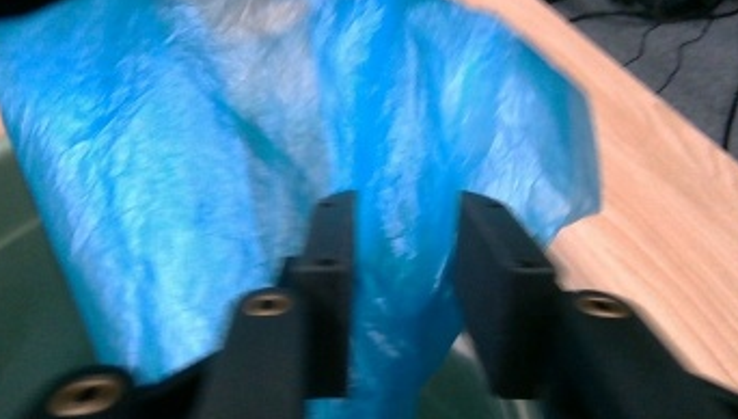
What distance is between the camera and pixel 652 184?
0.37 metres

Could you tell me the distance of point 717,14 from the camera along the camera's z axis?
4.616 feet

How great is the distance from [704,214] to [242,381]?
398mm

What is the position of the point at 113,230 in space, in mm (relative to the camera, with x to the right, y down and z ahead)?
(-70, 6, 126)

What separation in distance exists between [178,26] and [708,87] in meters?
1.49

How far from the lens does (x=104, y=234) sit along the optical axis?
12.6 cm

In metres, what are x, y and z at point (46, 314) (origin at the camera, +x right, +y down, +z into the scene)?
(-0.128, 0.042, 0.182)

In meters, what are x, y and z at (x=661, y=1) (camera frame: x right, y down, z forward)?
(0.853, -0.608, 1.378)

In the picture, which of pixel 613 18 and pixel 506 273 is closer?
pixel 506 273

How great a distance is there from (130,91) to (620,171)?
357 millimetres

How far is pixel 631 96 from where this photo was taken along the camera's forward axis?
416mm

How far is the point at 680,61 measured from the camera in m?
1.31

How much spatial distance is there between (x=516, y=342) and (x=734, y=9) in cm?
182.5

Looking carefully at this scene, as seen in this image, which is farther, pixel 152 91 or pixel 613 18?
pixel 613 18

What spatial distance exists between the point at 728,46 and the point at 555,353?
65.74 inches

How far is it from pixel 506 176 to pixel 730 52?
1611 millimetres

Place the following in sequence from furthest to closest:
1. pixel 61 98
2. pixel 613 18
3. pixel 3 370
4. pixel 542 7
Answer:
pixel 613 18 > pixel 542 7 > pixel 3 370 > pixel 61 98

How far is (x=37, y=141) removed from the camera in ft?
0.44

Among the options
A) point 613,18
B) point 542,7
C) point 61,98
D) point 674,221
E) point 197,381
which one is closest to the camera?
point 197,381

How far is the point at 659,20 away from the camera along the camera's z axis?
1394 millimetres

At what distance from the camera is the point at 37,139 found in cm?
13.4

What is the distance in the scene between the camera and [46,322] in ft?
0.60

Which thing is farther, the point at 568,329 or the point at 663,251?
the point at 663,251
